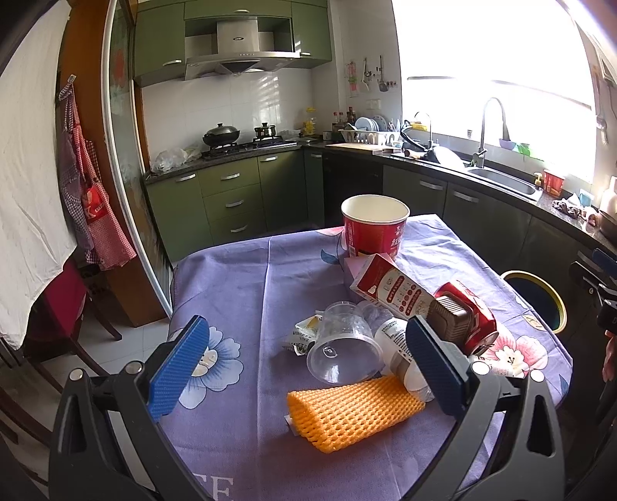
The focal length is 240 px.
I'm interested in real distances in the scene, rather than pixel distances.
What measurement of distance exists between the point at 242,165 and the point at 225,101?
2.578 feet

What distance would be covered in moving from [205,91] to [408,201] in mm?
1912

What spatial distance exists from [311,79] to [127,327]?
9.014ft

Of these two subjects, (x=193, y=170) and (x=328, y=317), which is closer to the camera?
(x=328, y=317)

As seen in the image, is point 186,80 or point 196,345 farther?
point 186,80

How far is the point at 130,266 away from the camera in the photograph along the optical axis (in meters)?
1.01

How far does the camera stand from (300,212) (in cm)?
205.8

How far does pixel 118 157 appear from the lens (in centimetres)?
85.8

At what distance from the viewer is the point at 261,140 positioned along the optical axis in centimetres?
184.7

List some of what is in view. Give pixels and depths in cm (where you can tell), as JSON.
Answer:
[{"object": "purple tablecloth", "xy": [247, 285], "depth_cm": 42.2}, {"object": "clear plastic cup", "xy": [343, 357]}, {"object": "orange foam net", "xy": [353, 414]}]

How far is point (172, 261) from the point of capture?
5.506ft

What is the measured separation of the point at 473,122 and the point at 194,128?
85.65 inches

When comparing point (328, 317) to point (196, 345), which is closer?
point (196, 345)

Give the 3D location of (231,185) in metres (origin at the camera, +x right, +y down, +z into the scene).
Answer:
(-0.557, -0.501, 1.667)

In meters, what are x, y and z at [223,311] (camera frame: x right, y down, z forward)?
(-0.137, 0.097, 0.368)

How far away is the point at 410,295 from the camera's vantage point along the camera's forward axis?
0.939ft

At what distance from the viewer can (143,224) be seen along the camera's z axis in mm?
1193

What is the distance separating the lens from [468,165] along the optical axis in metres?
1.01
